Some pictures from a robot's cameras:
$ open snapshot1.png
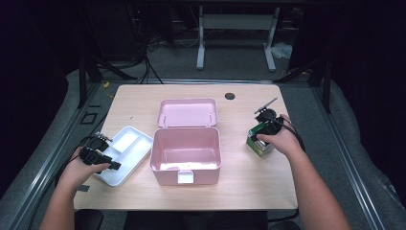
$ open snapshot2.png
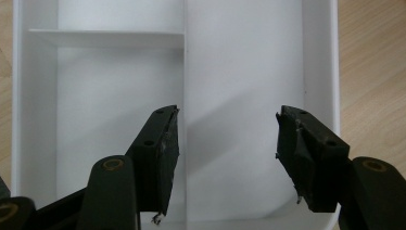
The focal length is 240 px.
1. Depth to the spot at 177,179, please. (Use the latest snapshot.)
5.7 inches
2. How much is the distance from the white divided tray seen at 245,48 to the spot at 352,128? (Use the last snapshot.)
3.4 inches
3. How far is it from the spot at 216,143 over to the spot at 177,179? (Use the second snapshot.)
1.3 inches
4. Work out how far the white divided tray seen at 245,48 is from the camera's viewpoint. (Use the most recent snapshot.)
5.8 inches
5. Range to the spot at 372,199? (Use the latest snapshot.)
2.1 inches
